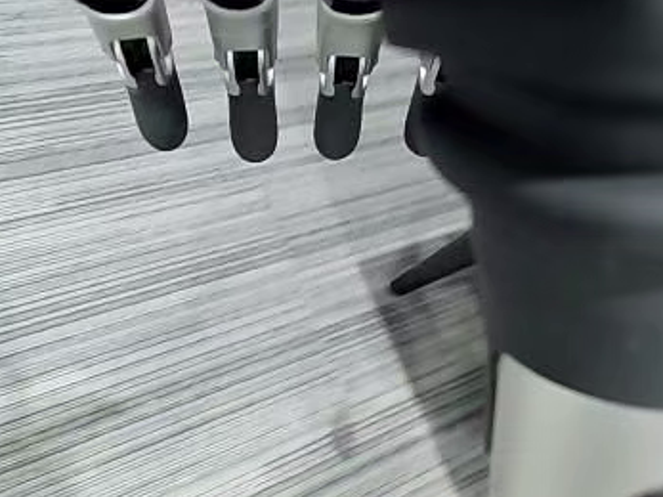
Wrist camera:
The spot at <37, 436> has a depth from the camera of 0.553 meters.
The estimated depth of the spot at <159, 260> from the camera is 0.645 meters.
The spot at <234, 350> and the spot at <449, 148> differ in depth, and the closer of them is the spot at <449, 148>.
In the depth comparison of the spot at <369, 48> and the spot at <379, 209>, the closer one is the spot at <369, 48>.
The spot at <465, 247> sits 0.619 meters from the camera.
